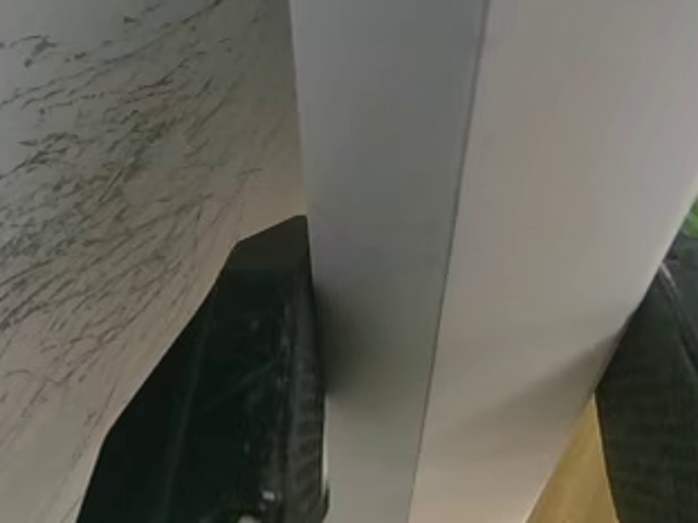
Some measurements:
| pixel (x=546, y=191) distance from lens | 6.0 cm. |
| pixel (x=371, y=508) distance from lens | 10.8 cm. |
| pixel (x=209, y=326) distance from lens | 7.4 cm. |
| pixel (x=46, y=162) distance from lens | 8.8 cm. |
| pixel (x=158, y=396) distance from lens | 7.0 cm. |
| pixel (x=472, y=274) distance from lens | 6.7 cm. |
